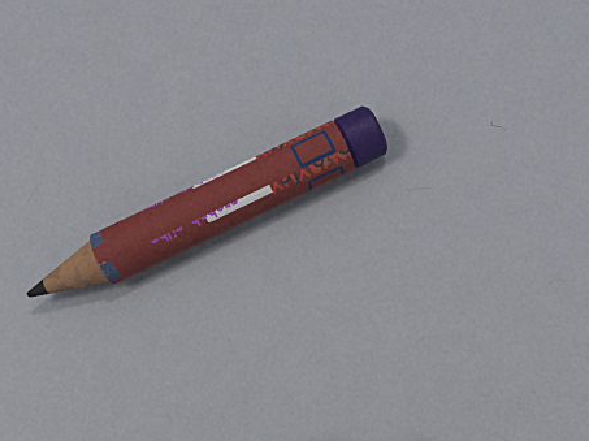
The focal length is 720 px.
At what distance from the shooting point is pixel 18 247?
0.21 metres

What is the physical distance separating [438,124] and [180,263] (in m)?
0.08

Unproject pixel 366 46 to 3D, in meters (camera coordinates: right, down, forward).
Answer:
(0.022, -0.053, 0.217)

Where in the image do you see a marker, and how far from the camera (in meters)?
(221,203), 0.186 meters

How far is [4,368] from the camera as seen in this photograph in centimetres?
19.2

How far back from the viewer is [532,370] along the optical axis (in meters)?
0.17

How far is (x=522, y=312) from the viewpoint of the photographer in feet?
0.57

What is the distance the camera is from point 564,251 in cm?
17.9

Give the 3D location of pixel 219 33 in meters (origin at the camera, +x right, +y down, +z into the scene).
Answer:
(-0.024, -0.060, 0.229)

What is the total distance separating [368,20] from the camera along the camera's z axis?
221 mm

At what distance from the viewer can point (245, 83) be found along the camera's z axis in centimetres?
21.9

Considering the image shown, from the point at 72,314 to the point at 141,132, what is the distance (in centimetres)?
5.8

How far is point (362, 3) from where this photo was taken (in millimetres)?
224
